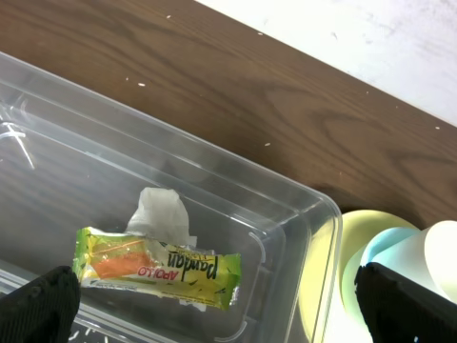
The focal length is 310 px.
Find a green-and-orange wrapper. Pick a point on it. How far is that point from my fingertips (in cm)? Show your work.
Where the fingertips would meet: at (212, 281), depth ≈ 9.5 cm
Green-and-orange wrapper: at (123, 261), depth ≈ 24.2 cm
Forward = object depth - fingertip depth = 24.2 - 9.5 = 14.7 cm
Right of the fingertips ≈ -7.2 cm
Down from the fingertips ≈ 3.6 cm
Total distance = √(forward² + right² + down²) = √(14.7² + (-7.2)² + 3.6²) = 16.8 cm
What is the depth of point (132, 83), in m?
0.359
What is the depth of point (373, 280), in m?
0.087
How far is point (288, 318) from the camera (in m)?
0.226
